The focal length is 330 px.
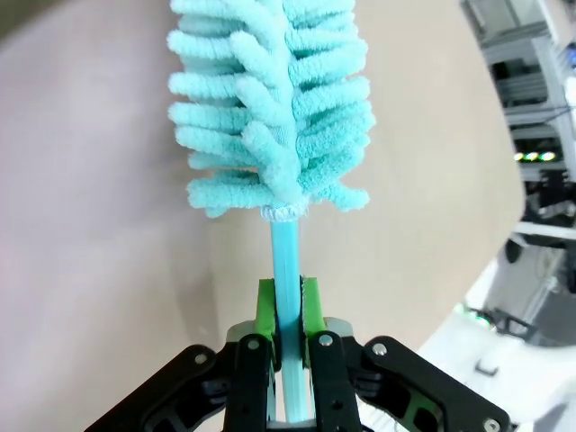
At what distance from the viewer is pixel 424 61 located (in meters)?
0.266

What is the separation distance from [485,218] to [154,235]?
0.338 metres

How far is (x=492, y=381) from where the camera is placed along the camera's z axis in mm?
329

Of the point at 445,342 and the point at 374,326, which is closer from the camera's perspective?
the point at 374,326

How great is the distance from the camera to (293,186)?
98mm

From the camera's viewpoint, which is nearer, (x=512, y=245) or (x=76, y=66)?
(x=76, y=66)

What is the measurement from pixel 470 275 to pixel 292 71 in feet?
1.075

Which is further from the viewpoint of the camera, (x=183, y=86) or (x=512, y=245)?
(x=512, y=245)

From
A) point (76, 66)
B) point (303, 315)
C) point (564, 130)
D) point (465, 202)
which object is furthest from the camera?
point (564, 130)

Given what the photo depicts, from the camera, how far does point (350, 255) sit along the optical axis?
0.812 feet

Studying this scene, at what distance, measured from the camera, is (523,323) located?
71.13 inches

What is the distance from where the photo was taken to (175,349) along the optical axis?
0.196 m

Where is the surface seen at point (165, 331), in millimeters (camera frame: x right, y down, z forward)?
(-80, 71, 192)

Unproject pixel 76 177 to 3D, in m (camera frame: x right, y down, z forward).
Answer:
(-0.123, -0.025, 0.160)

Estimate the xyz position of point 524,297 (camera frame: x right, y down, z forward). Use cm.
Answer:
(197.8, 64.4, 220.9)

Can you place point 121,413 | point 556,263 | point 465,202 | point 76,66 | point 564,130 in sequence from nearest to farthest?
point 121,413, point 76,66, point 465,202, point 564,130, point 556,263

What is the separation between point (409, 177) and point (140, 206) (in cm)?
21.1

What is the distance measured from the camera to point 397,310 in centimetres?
27.8

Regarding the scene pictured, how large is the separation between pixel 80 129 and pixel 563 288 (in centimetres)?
363.3

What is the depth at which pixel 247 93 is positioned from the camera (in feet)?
0.269

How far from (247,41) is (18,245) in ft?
0.577

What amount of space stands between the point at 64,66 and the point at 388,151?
243 mm

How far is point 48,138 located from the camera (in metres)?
0.149
